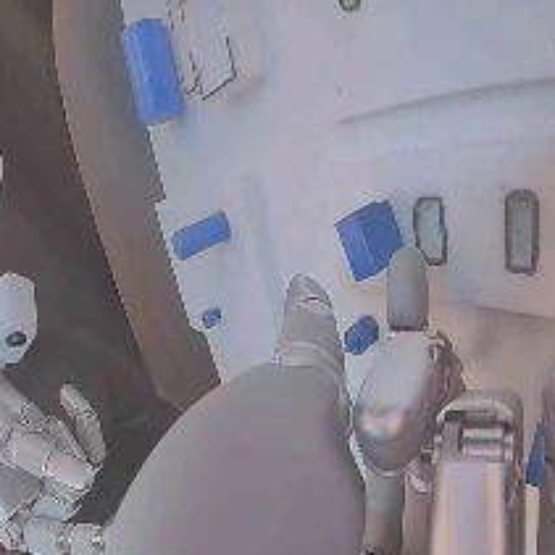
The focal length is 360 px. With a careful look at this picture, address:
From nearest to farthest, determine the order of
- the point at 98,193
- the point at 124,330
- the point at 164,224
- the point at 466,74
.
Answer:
the point at 466,74 < the point at 164,224 < the point at 98,193 < the point at 124,330

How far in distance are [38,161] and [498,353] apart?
43.31 inches

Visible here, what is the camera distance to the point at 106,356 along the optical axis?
1.20 m

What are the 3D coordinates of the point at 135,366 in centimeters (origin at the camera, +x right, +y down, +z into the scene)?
(-55.1, 25.6, 130.5)

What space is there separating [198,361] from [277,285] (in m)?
0.24

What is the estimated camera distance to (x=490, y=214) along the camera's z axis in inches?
4.37

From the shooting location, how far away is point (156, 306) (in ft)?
1.62

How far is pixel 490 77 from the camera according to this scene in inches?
3.83

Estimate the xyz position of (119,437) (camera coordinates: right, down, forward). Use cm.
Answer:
(-66.8, 49.8, 134.2)

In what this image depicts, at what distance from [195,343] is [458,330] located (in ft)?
1.09

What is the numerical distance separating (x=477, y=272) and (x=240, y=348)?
202mm

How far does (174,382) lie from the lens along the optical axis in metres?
0.56

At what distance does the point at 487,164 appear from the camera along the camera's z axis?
0.11 m

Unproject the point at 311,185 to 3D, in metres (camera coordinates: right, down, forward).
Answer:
(0.017, -0.038, 0.183)

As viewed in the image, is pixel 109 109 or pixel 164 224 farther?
pixel 109 109

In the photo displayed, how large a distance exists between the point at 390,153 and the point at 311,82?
5.1 cm

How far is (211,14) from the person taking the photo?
0.18 m

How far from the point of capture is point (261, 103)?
0.638 feet

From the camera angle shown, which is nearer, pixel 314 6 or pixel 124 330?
pixel 314 6

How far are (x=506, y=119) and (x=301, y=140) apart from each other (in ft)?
0.33

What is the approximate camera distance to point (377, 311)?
179mm

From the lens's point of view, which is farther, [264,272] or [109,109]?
[109,109]

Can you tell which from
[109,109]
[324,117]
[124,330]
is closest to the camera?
[324,117]
